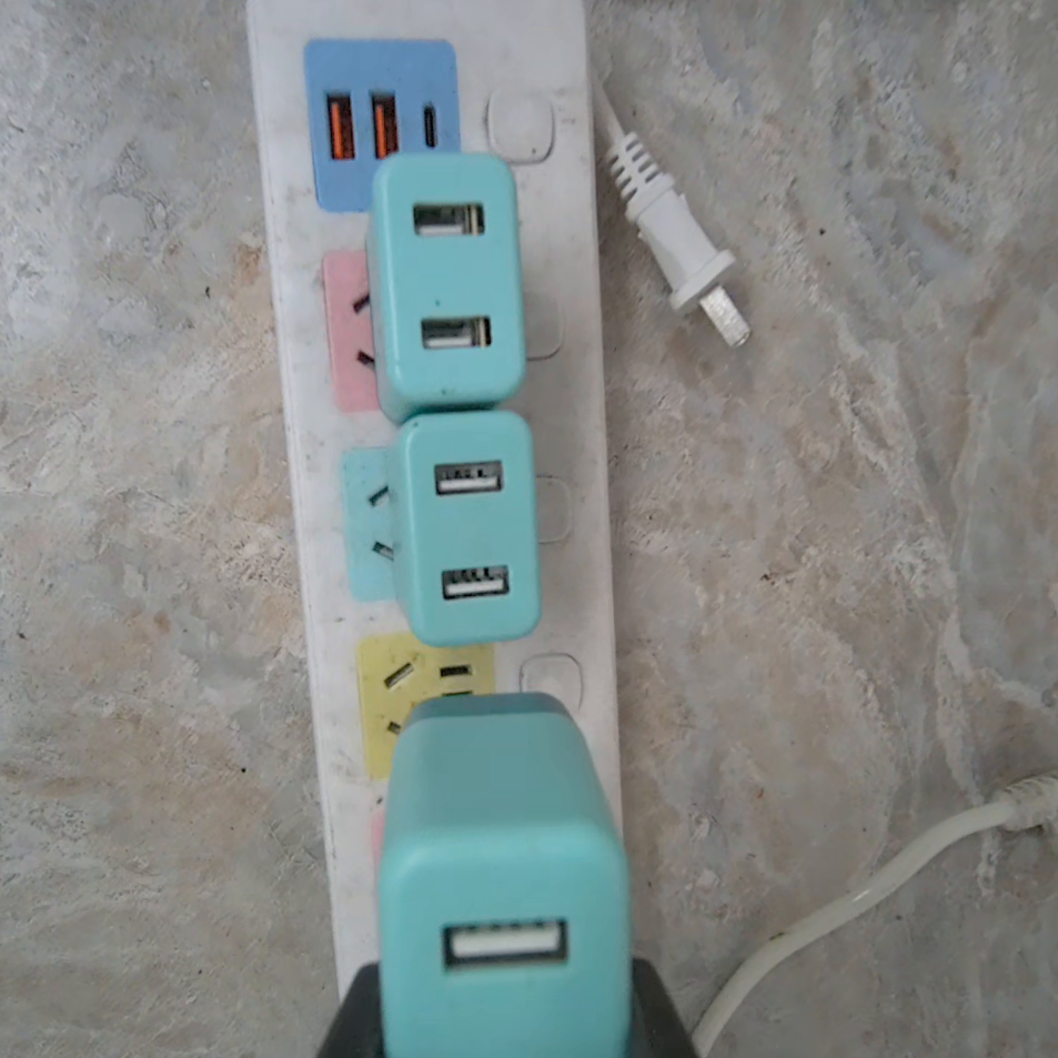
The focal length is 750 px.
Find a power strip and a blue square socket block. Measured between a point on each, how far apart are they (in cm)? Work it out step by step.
Power strip: at (454, 53), depth ≈ 18.1 cm
Blue square socket block: at (381, 86), depth ≈ 17.9 cm
Gap across the image ≈ 2.0 cm
Depth gap = 18.1 - 17.9 = 0.2 cm
Total distance = √(gap across the image² + depth gap²) = √(2.0² + 0.2²) = 2.0 cm
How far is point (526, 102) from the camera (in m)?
0.187
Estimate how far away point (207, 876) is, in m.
0.223
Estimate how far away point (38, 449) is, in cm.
20.3
